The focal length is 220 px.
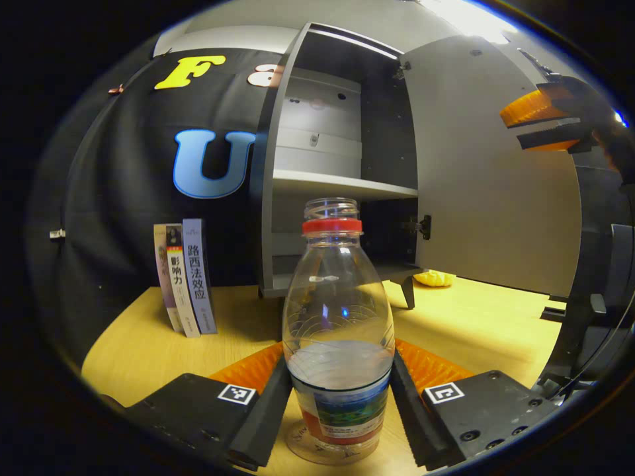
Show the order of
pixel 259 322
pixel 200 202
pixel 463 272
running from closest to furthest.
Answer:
pixel 463 272
pixel 259 322
pixel 200 202

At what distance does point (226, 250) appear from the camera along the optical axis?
0.693 metres

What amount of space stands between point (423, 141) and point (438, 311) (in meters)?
0.505

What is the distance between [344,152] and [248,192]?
37.0 cm

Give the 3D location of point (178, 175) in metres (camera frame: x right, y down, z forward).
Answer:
(-0.493, -0.245, 0.593)

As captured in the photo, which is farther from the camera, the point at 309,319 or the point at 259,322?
the point at 259,322

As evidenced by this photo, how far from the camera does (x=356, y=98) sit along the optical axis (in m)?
0.668

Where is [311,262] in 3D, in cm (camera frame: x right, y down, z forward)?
(-0.3, 1.3, 10.0)

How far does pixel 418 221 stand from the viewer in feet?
1.529

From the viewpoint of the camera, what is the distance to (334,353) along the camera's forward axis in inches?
3.20

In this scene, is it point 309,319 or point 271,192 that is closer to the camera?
point 309,319

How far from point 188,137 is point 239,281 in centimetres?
64.1

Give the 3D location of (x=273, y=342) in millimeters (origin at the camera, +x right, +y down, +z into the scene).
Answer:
(-91, 230, 360)

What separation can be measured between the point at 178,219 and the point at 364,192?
1.991 feet

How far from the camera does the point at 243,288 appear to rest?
683 millimetres

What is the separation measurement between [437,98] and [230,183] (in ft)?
2.305

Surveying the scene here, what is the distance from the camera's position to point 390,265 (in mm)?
477

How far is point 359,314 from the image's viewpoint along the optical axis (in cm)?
8.6

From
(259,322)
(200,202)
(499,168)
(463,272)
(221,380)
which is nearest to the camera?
(221,380)

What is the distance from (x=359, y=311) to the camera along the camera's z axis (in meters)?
0.086

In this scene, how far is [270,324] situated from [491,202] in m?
0.544

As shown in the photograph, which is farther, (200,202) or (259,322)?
(200,202)

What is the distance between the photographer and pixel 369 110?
0.636m
